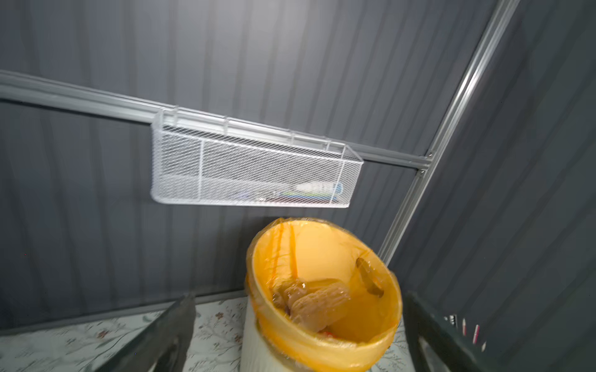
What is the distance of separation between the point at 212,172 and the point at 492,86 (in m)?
0.756

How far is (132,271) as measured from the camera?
0.492 metres

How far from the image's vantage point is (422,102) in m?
0.605

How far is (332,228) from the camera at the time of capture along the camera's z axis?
0.486 m

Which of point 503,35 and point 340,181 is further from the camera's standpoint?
point 503,35

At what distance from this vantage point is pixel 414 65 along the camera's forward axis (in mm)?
538

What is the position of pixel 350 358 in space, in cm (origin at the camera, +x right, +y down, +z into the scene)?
(6.4, 19.8, 25.7)

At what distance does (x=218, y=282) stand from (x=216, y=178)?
1.292 feet

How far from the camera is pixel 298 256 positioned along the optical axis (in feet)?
1.663

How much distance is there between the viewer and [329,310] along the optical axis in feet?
1.514

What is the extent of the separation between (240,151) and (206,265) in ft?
1.223

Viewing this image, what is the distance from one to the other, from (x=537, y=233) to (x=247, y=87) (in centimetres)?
72.6

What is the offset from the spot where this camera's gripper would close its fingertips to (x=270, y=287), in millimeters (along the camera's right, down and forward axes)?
(-65, 176, 407)

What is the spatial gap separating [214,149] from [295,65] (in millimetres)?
243

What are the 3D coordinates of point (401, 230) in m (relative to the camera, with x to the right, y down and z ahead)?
(0.397, 0.159, 0.803)

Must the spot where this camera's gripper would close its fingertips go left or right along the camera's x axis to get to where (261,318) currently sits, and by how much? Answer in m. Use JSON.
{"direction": "left", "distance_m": 0.050}

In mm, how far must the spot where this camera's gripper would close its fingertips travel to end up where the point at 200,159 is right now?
283

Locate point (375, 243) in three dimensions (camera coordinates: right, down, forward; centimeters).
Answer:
(30.7, 21.4, 83.6)

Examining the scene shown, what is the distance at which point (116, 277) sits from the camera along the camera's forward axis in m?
0.484

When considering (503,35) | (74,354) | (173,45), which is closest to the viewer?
(173,45)

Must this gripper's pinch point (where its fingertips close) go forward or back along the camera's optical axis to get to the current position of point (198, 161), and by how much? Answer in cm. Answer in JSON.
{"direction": "forward", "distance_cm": 22.4}

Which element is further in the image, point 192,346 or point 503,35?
point 503,35

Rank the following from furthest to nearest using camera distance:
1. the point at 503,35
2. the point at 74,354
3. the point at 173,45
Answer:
the point at 503,35, the point at 74,354, the point at 173,45

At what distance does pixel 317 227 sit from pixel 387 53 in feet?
1.366

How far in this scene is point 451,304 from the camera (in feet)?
2.124

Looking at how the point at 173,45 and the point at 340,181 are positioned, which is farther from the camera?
the point at 340,181

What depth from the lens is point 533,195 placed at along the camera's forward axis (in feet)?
1.638
